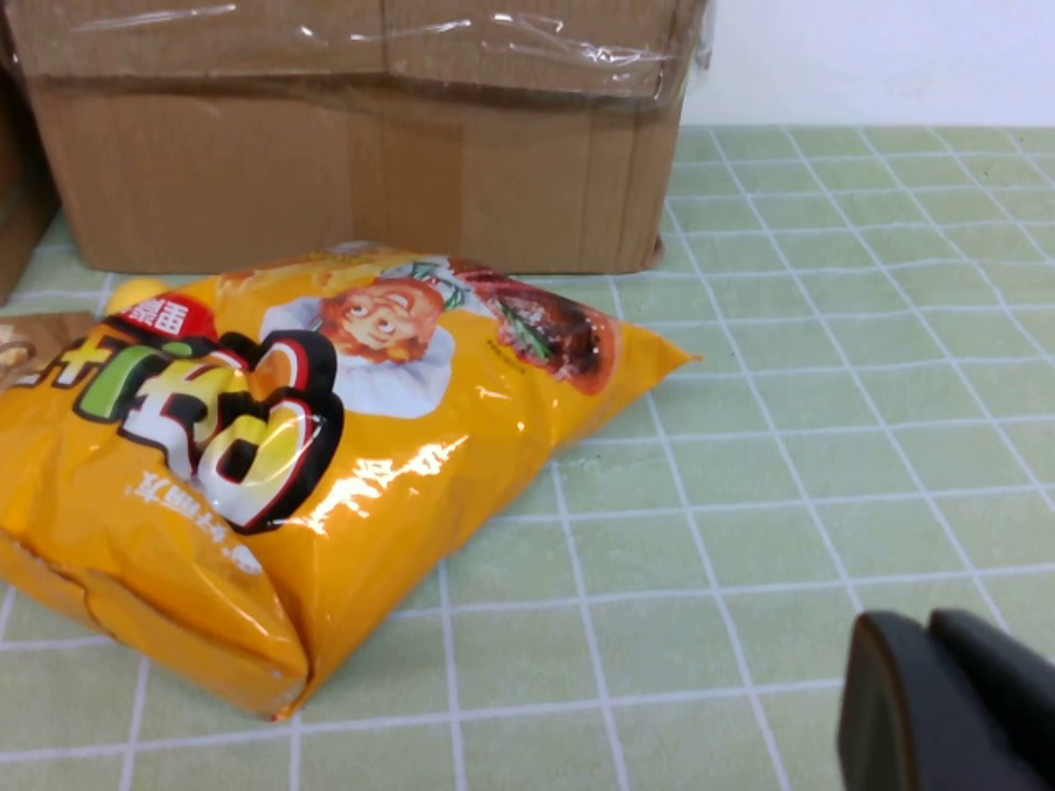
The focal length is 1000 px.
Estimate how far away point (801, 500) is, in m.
0.399
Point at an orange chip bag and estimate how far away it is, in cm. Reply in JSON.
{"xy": [239, 468], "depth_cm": 29.8}
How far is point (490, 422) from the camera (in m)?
0.335
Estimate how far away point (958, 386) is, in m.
0.460
